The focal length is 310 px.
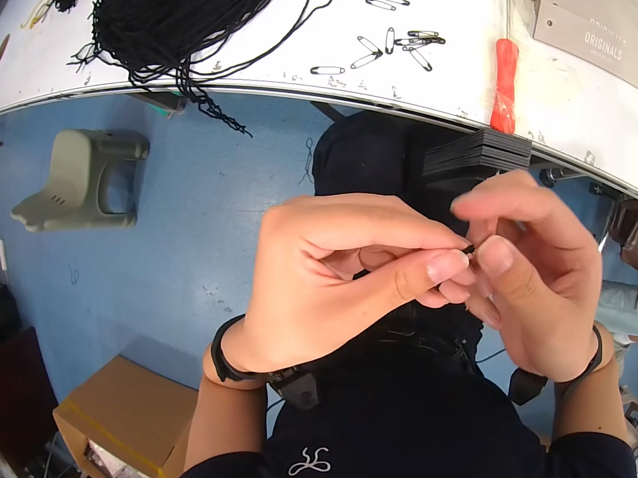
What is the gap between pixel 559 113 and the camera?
139 millimetres

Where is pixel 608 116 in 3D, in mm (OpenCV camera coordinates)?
(204, -93, 132)

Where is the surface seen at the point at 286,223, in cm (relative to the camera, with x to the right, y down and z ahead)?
(-1.3, -0.6, 11.9)

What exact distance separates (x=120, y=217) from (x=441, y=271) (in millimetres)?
1041

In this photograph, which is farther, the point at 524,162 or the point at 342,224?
the point at 524,162

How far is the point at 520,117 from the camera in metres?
0.14

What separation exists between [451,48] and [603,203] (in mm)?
1192

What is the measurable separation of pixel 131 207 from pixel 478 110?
1.06 meters

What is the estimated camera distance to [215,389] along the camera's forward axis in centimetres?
27.9

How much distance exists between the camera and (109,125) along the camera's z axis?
34.93 inches

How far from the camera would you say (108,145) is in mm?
748

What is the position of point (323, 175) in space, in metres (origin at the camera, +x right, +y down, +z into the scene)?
(0.005, -0.106, 0.507)

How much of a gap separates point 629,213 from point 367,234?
0.78 m

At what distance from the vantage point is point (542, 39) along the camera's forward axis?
128 mm

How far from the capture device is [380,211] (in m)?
0.12

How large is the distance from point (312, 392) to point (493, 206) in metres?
0.20

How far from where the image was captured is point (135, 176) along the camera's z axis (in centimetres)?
92.1

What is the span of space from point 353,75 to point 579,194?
3.617 feet

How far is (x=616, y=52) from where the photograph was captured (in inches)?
4.39
